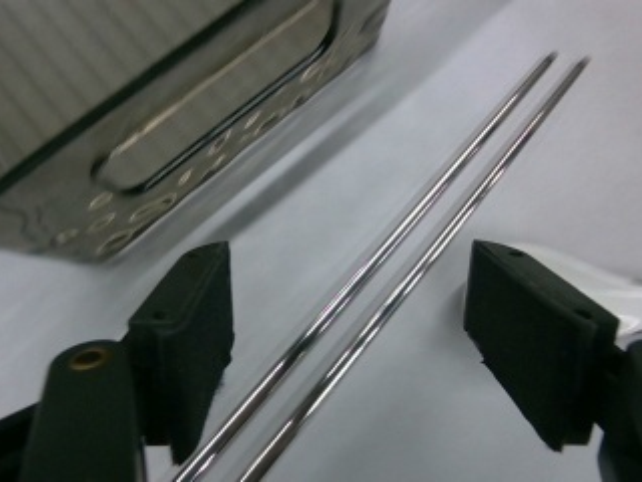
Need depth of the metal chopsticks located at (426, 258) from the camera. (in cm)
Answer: About 17 cm.
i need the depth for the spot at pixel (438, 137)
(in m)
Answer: Depth: 0.18 m.
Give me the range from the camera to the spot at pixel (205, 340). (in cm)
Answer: Around 8 cm.
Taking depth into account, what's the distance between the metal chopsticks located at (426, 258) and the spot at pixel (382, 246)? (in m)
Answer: It comes to 0.02 m.
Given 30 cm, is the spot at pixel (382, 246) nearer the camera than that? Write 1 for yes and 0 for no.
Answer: 1
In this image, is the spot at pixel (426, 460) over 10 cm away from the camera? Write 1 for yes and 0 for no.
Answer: 1
